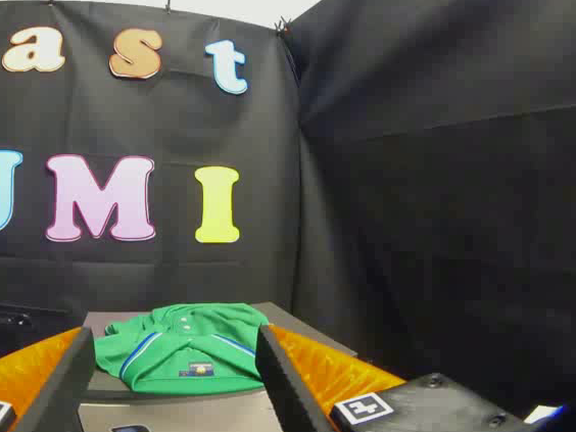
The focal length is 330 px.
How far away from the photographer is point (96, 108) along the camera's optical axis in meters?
0.92

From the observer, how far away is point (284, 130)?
130.2 centimetres

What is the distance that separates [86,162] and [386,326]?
1.08m

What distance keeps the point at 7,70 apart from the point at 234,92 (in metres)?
0.87

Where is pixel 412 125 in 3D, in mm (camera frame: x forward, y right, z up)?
(817, 344, 256)

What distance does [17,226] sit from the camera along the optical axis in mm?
747

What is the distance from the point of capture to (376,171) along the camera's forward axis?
949 mm

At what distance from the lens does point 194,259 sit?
1.08 meters

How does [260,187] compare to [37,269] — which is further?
[260,187]

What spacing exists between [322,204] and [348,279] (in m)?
0.31

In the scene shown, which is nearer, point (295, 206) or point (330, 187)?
point (330, 187)

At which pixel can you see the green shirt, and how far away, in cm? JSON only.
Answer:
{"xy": [185, 350], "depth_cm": 35.9}

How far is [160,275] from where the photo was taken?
100.6 cm

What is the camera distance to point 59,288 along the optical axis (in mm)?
810

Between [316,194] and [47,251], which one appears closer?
[47,251]

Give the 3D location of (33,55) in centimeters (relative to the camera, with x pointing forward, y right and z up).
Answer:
(77.6, -83.4, 64.9)

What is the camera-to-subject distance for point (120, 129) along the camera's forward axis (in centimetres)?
96.3

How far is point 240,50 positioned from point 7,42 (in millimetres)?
957
